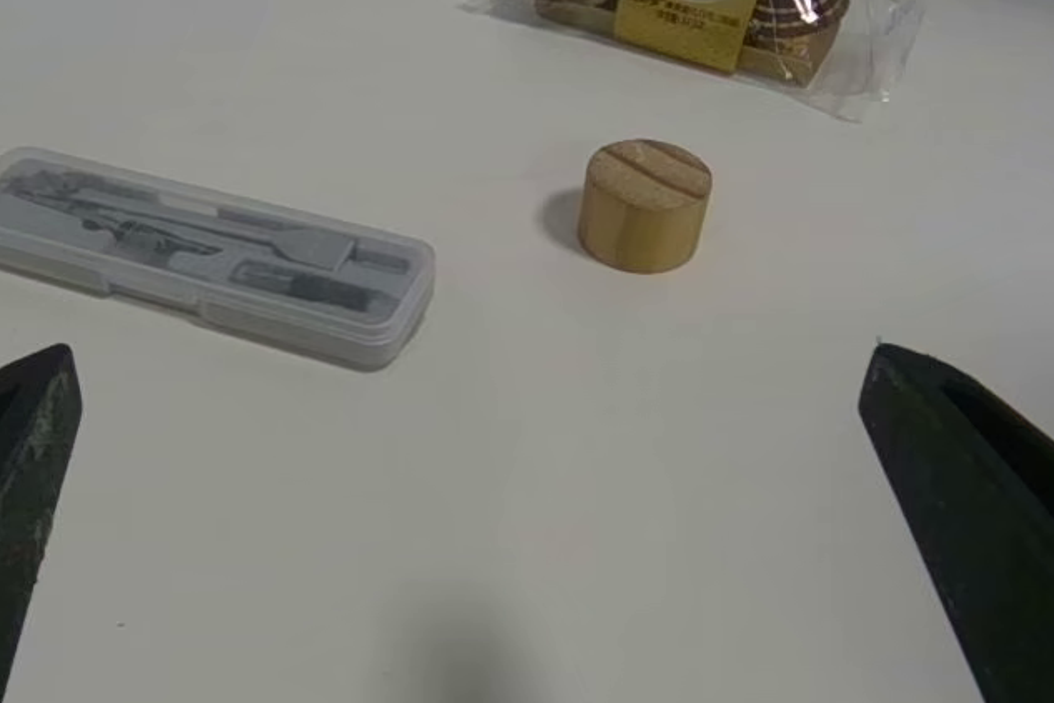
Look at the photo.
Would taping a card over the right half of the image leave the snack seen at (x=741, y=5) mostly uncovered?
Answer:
No
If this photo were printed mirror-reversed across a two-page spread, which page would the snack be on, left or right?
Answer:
Left
